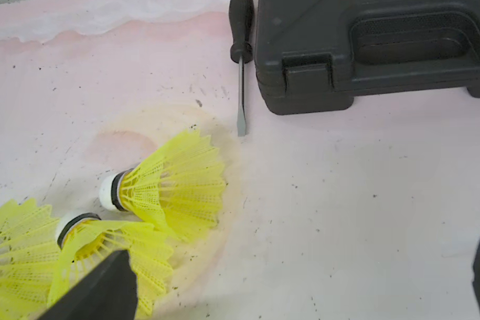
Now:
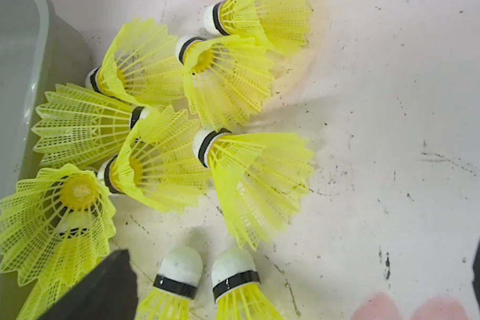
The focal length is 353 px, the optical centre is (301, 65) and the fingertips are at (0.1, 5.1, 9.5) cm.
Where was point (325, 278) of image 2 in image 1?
out of view
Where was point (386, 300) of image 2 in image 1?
out of view
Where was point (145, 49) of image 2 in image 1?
[15, 231]
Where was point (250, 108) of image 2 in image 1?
[138, 310]
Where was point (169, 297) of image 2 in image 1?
out of view
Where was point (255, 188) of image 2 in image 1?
out of view
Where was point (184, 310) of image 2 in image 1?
out of view
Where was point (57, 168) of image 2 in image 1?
out of view
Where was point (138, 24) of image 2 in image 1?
[14, 205]
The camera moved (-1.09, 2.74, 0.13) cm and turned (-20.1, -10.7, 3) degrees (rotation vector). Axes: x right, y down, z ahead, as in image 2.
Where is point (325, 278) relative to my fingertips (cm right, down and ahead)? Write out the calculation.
Same point in image 1: out of view, so can't triangulate
Estimated depth ≈ 20.6 cm
Right of the camera ≈ 1.4 cm
Down from the camera ≈ 11.6 cm
From the fingertips = (right, down, depth) − fingertips = (1.4, 11.6, 20.6) − (0.1, 5.1, 9.5) = (1.3, 6.5, 11.1) cm
Between the fingers? no
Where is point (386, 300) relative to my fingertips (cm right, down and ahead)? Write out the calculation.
Same point in image 1: out of view, so can't triangulate
Estimated depth ≈ 19.4 cm
Right of the camera ≈ 4.7 cm
Down from the camera ≈ 12.1 cm
From the fingertips = (right, down, depth) − fingertips = (4.7, 12.1, 19.4) − (0.1, 5.1, 9.5) = (4.6, 7.0, 9.9) cm
Between the fingers? no
